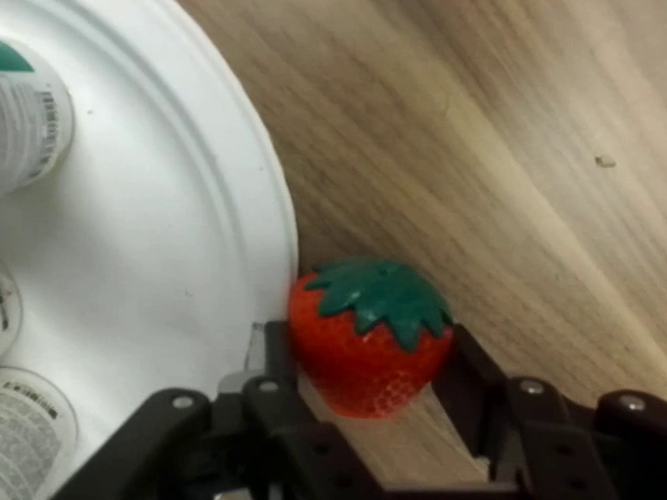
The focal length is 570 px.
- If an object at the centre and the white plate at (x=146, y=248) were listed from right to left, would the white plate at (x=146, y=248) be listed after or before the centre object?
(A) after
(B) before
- A
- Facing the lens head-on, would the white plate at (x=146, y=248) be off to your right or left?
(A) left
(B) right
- B
